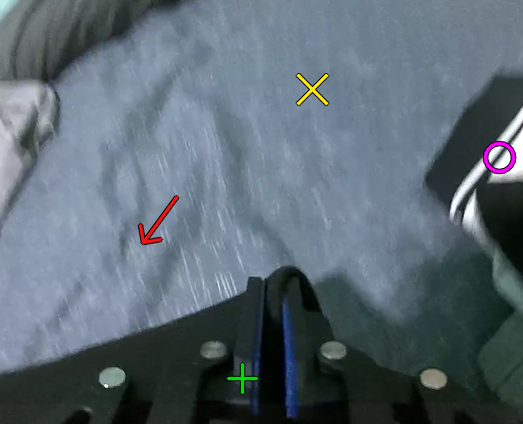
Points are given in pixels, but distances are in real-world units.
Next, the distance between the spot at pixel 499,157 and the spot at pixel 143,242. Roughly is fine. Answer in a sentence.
My estimate is 22 cm.
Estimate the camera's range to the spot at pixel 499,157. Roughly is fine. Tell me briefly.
Somewhere near 12 cm.
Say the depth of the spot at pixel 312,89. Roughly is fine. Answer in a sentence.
I'd estimate 25 cm.
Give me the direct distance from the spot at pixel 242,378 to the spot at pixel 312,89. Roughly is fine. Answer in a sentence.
That's roughly 23 cm.
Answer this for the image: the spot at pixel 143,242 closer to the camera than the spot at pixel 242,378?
No.
